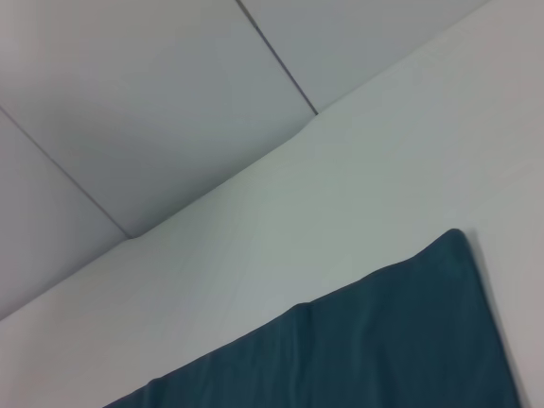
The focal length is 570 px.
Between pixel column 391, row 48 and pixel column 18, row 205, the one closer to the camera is pixel column 391, row 48.
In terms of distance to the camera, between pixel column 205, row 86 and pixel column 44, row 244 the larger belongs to pixel column 44, row 244.
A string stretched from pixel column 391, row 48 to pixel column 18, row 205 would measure 64.9 cm.
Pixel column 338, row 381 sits 43.7 cm from the camera.
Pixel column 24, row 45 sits 81.7 cm from the camera.
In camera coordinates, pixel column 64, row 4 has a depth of 78.3 cm.
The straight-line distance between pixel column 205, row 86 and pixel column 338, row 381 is 52.4 cm.
